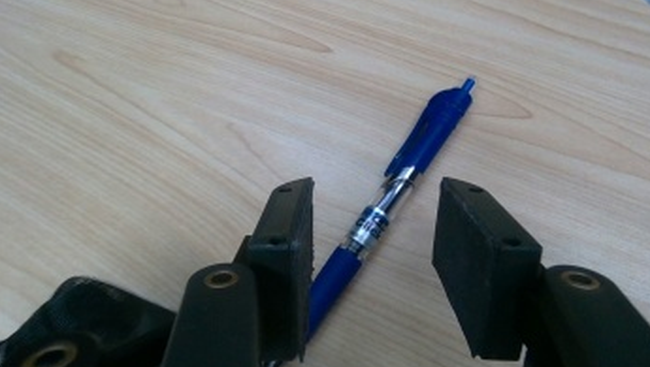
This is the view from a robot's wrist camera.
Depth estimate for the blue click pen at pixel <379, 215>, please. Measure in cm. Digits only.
15.7

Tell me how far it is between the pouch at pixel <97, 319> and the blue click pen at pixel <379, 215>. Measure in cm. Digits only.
9.7

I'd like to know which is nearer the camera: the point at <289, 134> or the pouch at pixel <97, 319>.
pouch at pixel <97, 319>

